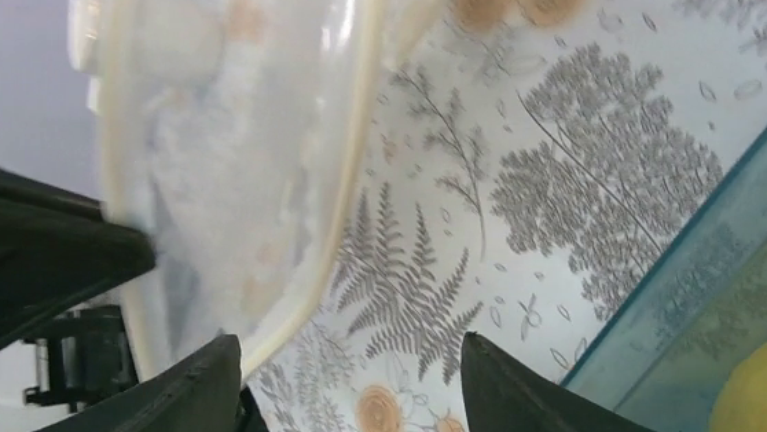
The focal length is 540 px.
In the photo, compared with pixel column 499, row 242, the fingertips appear lower.
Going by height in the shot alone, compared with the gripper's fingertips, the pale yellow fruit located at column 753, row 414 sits lower.
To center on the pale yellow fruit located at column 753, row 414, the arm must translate right.
